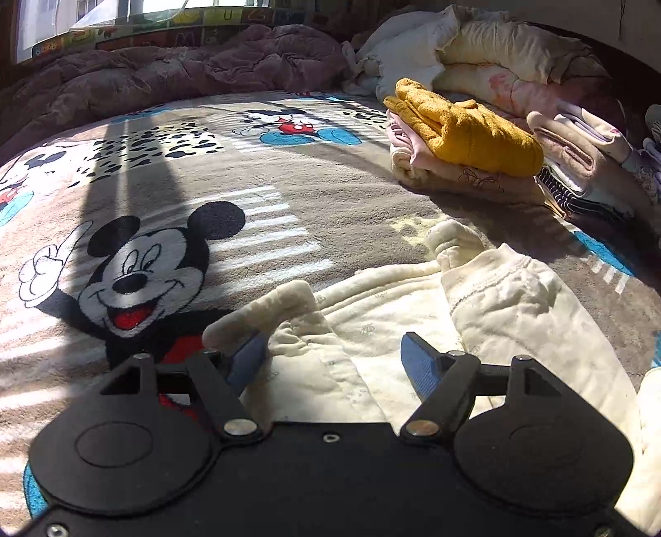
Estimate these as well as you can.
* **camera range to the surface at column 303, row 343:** 14.8 centimetres
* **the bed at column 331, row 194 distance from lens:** 32.6 centimetres
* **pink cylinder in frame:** no
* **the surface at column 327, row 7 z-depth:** 119.0 centimetres
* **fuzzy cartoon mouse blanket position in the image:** column 136, row 269
